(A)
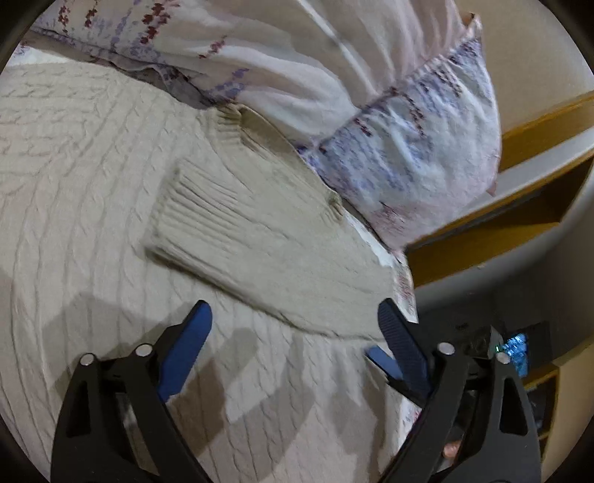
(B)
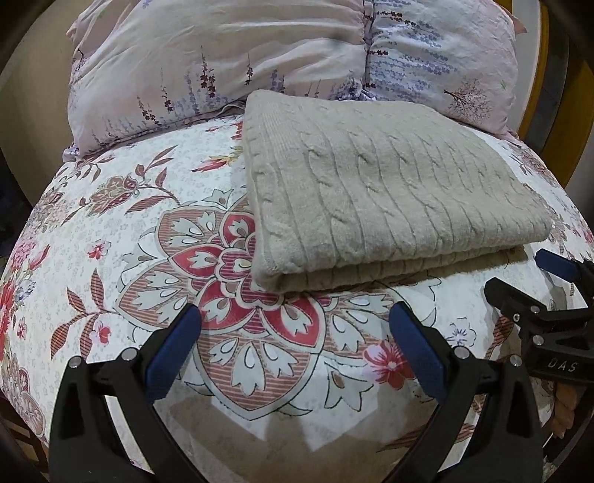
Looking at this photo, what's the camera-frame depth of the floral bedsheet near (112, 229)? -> 0.153 meters.
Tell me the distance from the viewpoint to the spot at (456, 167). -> 0.127 meters.
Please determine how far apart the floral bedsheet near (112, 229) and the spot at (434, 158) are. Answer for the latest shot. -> 0.260 meters.
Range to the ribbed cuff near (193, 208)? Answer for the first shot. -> 0.134 meters.
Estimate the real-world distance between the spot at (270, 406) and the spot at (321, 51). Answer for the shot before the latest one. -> 0.276 meters.
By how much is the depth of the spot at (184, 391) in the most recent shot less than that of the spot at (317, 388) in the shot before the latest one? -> 0.071 meters.
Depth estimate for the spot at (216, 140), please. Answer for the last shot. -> 0.238 meters.
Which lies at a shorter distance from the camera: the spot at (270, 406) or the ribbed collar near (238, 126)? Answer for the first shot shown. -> The spot at (270, 406).
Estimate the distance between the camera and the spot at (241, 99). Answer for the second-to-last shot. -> 0.165 meters.
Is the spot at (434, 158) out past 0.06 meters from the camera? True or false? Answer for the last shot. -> True.
